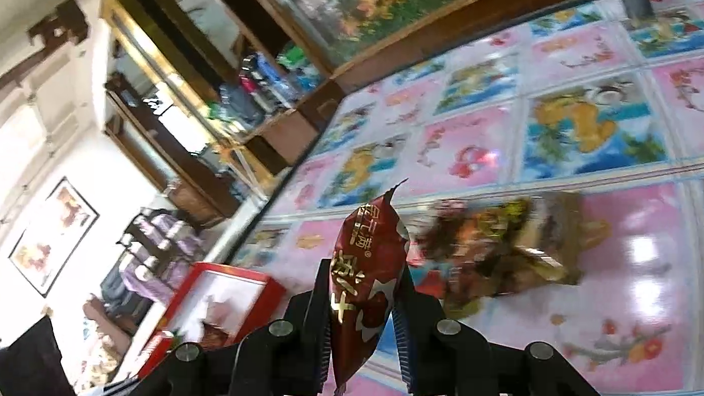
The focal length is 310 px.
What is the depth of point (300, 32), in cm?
145.1
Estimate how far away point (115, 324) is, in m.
2.957
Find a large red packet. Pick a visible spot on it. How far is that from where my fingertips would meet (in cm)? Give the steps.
Where the fingertips would meet: pixel (363, 274), depth ≈ 12.9 cm
Large red packet: pixel (368, 261), depth ≈ 9.5 cm
Ahead = object depth - fingertip depth = 9.5 - 12.9 = -3.4 cm
Right of the fingertips ≈ 0.1 cm
Down from the fingertips ≈ -1.4 cm
Total distance = √(ahead² + right² + down²) = √((-3.4)² + 0.1² + (-1.4)²) = 3.7 cm
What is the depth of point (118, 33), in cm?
177.4
